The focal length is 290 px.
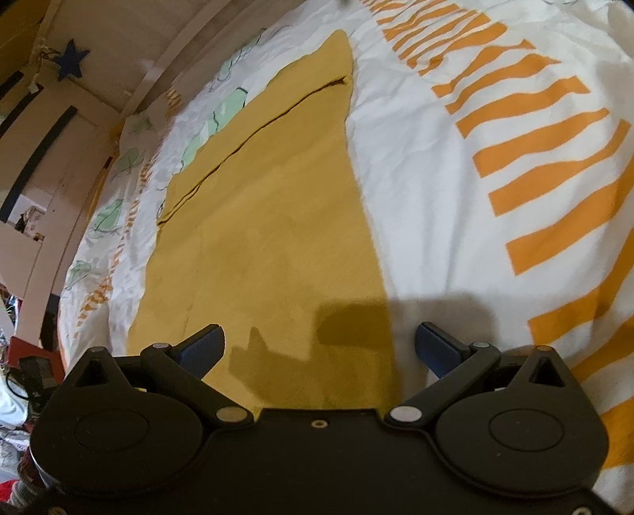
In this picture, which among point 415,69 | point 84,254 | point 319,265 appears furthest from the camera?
point 84,254

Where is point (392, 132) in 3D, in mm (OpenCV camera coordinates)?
(50, -88, 187)

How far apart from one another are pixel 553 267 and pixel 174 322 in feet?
1.04

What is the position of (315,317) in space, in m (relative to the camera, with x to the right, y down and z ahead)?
(-0.003, 0.032, 0.163)

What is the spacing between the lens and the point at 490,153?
131mm

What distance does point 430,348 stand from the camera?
108 mm

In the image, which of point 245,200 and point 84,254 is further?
point 84,254

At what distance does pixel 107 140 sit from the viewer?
44.36 inches

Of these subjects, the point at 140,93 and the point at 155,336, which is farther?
the point at 140,93

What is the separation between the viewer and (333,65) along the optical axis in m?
0.29

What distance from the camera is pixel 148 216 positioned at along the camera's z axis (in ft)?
1.93

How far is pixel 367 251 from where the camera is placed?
160mm

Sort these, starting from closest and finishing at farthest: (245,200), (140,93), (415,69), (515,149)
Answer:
(515,149) < (415,69) < (245,200) < (140,93)

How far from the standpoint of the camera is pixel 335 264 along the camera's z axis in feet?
0.56

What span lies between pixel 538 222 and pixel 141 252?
1.967 ft

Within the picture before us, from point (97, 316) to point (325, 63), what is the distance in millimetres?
642

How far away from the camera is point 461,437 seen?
0.149ft

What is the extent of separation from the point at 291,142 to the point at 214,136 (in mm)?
289

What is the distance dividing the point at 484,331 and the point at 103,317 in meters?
0.68

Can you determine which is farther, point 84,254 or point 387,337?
point 84,254

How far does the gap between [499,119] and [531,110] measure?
22mm

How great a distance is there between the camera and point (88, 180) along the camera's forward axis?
102.4 centimetres

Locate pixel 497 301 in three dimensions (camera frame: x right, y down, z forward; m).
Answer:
(0.075, 0.017, 0.110)
